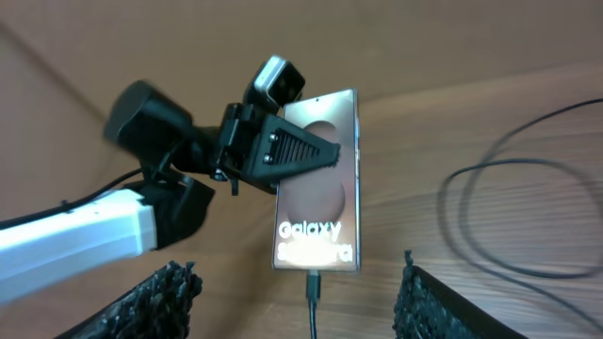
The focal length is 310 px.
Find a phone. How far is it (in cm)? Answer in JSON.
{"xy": [317, 227], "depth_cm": 25.3}
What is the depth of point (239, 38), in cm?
64.3
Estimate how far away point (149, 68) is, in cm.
75.4
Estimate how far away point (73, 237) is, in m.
0.248
